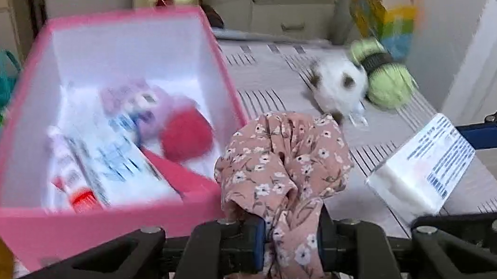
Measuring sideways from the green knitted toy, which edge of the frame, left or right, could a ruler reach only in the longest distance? left
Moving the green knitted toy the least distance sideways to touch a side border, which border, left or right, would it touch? right
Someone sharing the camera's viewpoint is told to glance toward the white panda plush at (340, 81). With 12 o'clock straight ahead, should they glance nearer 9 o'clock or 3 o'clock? 3 o'clock
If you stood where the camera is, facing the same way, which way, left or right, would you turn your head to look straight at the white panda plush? right
